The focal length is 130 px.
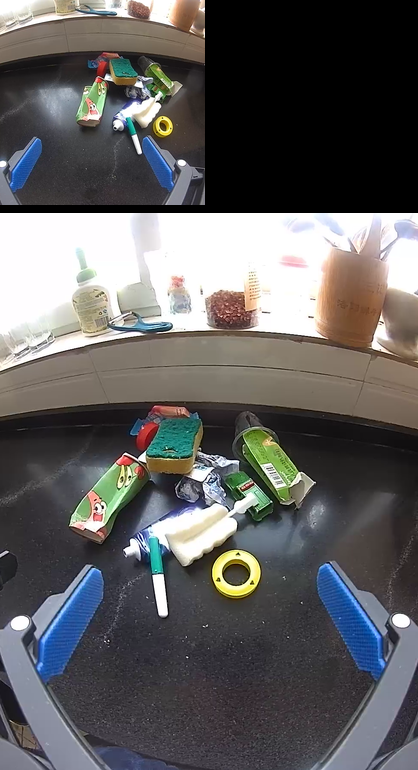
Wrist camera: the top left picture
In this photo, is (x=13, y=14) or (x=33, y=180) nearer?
(x=33, y=180)

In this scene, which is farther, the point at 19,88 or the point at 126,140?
the point at 19,88

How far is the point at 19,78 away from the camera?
0.38 metres

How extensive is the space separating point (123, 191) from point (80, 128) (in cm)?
18.8

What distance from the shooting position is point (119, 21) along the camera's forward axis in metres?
0.31

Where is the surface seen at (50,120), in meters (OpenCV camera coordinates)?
(-0.137, 0.048, 0.310)

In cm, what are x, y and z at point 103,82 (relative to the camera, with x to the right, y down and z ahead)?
(0.3, -5.3, 33.4)

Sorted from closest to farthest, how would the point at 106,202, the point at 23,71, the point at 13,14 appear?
the point at 106,202
the point at 13,14
the point at 23,71

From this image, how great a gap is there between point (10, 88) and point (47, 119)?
21.3 centimetres

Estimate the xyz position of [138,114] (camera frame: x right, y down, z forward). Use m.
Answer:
(0.089, 0.028, 0.296)

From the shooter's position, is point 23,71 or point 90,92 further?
point 23,71

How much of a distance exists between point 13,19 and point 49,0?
148 mm

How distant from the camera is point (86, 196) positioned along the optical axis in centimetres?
22.0

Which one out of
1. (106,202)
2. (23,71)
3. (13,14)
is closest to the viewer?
(106,202)

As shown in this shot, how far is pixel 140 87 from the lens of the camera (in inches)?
12.98

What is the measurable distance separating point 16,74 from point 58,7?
29.6 centimetres

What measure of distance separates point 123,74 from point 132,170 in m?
0.24

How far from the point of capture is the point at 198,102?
366 millimetres

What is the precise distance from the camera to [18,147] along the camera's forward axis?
261 millimetres

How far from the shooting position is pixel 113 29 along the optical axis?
336 millimetres

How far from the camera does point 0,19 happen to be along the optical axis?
260 millimetres

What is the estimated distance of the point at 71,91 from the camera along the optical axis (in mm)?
360

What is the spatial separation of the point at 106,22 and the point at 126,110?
259 millimetres
